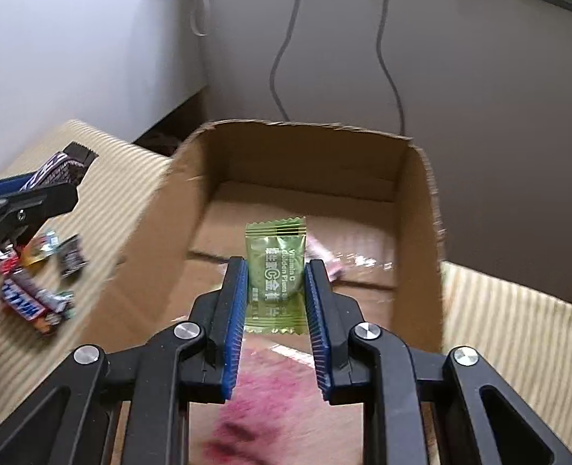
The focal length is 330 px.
**Which is closer to where the photo was taken from, the surface at (245, 265) or the surface at (344, 230)?**
The surface at (245, 265).

**Which is closer to where the photo was taken from, the surface at (440, 66) or the surface at (219, 281)?**
The surface at (219, 281).

**Which is closer to where the photo was taken from, the surface at (119, 138) or the surface at (296, 136)?**
The surface at (296, 136).

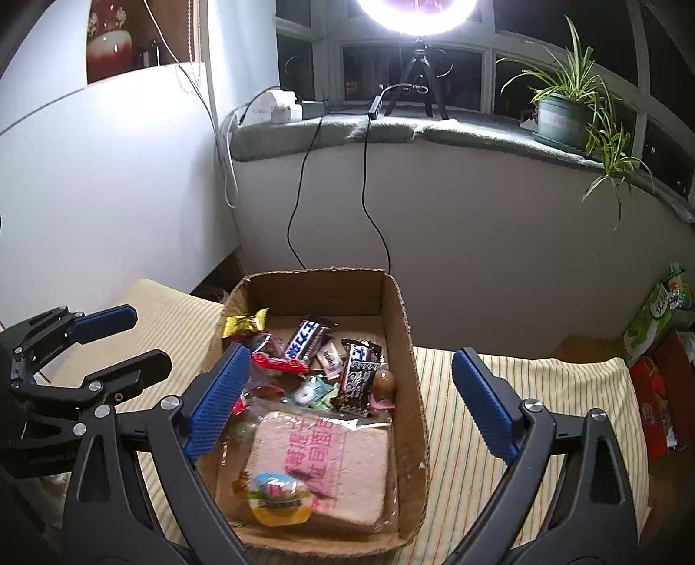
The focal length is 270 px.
**Which is closer to where the photo was taken from, the surface at (309, 61) or the surface at (494, 401)?**
The surface at (494, 401).

**Which is closer to where the photo was taken from, the surface at (433, 73) or the surface at (244, 333)?**
The surface at (244, 333).

**Which is closer to where the photo was taken from, the surface at (544, 382) or the surface at (473, 293)?**
The surface at (544, 382).

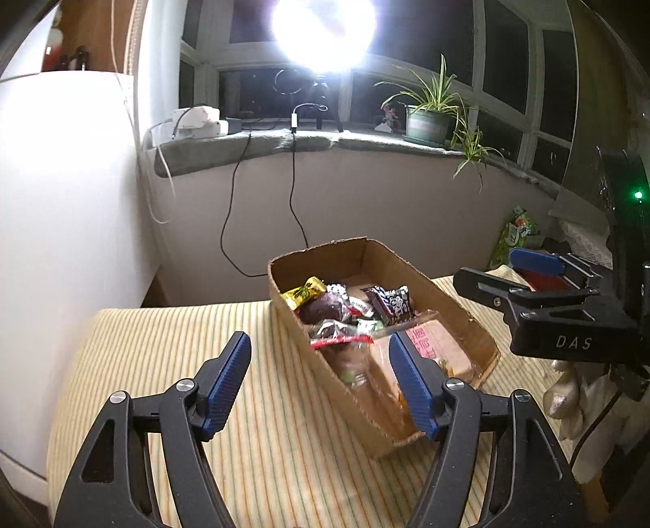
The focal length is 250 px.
**Which is closer to where the photo was taken from, the surface at (504, 209) or the surface at (425, 68)?**
The surface at (504, 209).

**Which is closer to where the photo was taken from, the surface at (126, 179) or the surface at (152, 243)?**
The surface at (126, 179).

